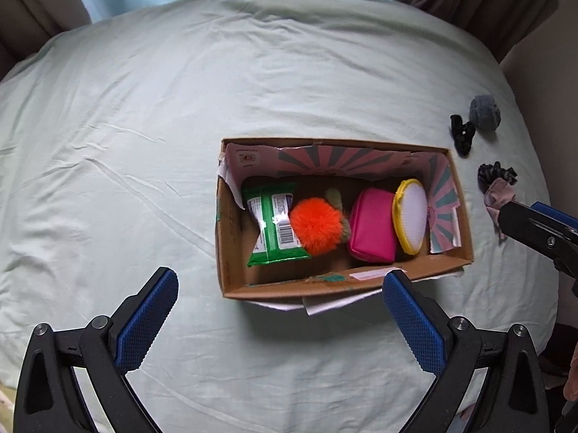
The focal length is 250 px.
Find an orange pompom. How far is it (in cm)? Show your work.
Position in the image: (315, 226)
Opposite edges: (306, 198), (332, 250)
Apparent span = sqrt((332 - 306)^2 + (250 - 198)^2) = 58 px
Real span ≈ 7.0 cm
Depth = focal length * real span / apparent span = 250 * 7.0 / 58 = 30.2 cm
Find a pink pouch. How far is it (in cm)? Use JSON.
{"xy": [373, 226], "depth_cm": 31.1}
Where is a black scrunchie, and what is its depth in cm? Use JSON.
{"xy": [461, 133], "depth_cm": 39.4}
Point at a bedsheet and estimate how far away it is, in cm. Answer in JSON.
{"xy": [120, 155], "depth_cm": 35.8}
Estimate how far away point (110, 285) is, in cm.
30.0
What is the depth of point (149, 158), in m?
0.360
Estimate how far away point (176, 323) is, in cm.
29.7
